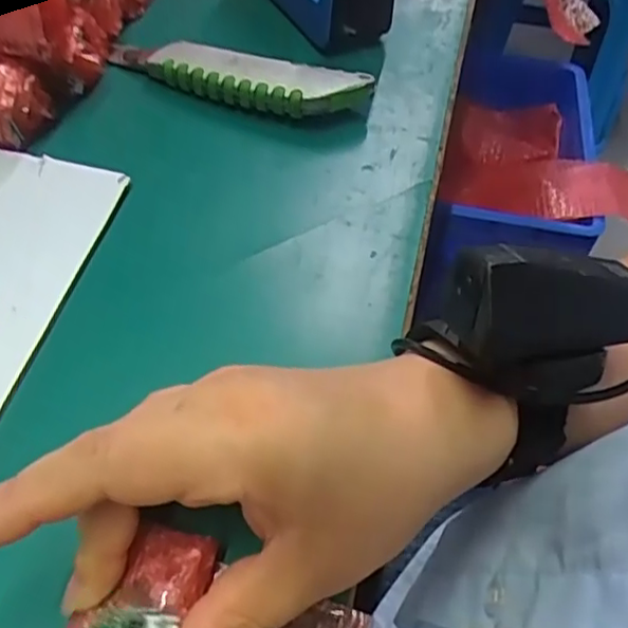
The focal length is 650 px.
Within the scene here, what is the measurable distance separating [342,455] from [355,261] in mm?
143

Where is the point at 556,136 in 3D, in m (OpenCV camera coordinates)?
(0.414, -0.302, 1.115)

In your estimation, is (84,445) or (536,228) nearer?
(84,445)

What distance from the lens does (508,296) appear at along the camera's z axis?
18.9 centimetres

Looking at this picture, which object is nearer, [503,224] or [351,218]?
[351,218]

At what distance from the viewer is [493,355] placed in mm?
191

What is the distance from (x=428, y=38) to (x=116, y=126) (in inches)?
8.45

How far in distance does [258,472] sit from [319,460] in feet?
0.057

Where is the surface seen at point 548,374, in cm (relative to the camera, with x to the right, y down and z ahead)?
(7.2, 1.9, 20.1)

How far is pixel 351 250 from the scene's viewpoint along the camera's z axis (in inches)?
12.36

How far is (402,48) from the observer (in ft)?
1.380

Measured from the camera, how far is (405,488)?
0.196 m

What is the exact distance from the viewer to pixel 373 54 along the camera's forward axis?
418mm

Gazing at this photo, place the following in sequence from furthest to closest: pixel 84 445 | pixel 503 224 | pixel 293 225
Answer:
pixel 503 224 → pixel 293 225 → pixel 84 445

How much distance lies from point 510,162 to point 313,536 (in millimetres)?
966

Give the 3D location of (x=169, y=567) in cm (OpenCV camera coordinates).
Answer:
(-4.5, 7.8, 20.3)

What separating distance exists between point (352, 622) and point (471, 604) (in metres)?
0.067

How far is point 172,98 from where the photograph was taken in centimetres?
37.5

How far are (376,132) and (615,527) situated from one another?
0.826 ft

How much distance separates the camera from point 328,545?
188 mm

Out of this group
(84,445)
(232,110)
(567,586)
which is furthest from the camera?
(232,110)

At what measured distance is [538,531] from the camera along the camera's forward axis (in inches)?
8.91

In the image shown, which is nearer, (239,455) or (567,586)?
(239,455)
